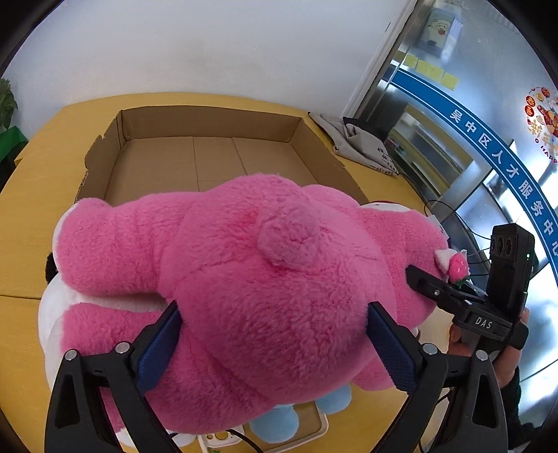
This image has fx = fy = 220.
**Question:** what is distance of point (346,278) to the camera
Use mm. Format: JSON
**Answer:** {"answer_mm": 98}

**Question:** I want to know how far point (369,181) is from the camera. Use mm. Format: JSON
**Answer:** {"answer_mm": 607}

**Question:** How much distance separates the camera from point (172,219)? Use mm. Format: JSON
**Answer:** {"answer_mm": 105}

